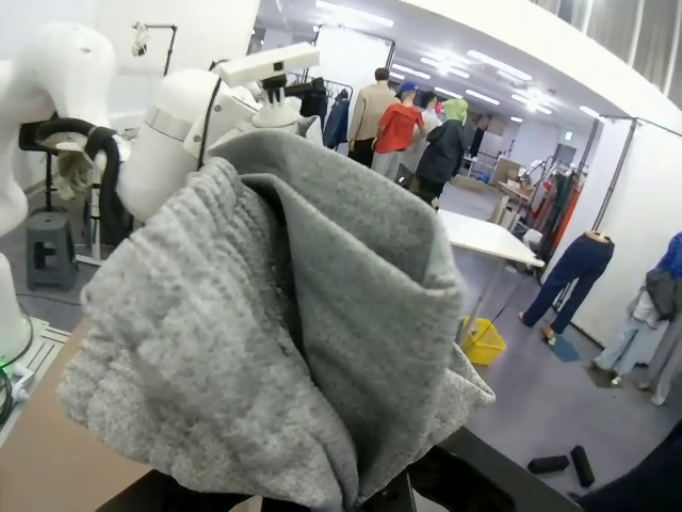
Along the optical axis, the point at <589, 312> is offset behind the point at <661, 400> by 3.1 ft.
The depth of the point at <541, 475> is 5.2 ft.
Measured from the camera, the closer of the point at <548, 61> and the point at <654, 381> is the point at <654, 381>.
The point at <189, 36> has a depth from the camera of 9.0 ft.
Measured from the camera, the point at <559, 481> is 5.1 ft away.
